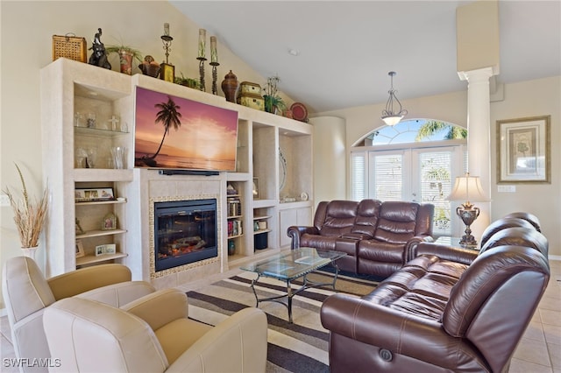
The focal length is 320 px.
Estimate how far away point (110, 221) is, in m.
3.816
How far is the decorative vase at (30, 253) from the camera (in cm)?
311.0
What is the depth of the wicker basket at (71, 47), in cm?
331.8
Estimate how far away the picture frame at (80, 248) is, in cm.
354.5
